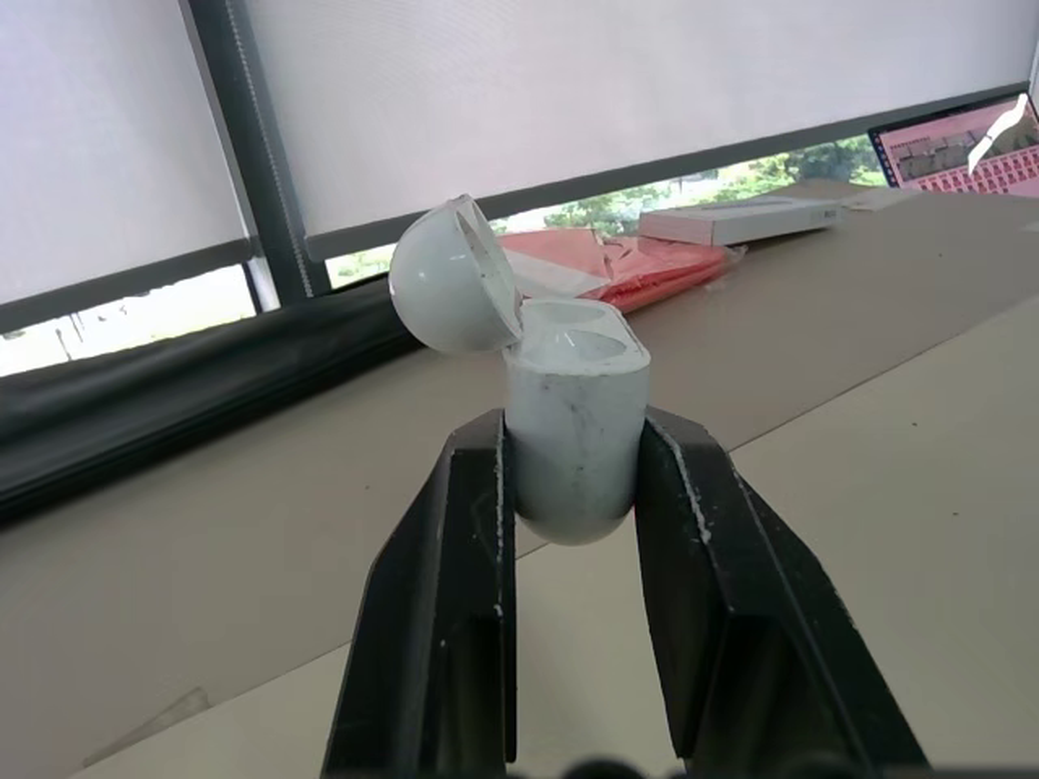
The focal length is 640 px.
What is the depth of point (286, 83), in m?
0.65
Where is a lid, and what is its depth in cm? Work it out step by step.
Position in the image: (452, 284)
Edges: (419, 219), (484, 350)
Span in the image = sqrt((484 - 419)^2 + (350 - 219)^2) = 146 px
Real span ≈ 1.9 cm
Depth = focal length * real span / span in the image = 640 * 1.9 / 146 = 8.3 cm
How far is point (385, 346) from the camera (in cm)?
43.0
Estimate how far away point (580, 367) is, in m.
0.08
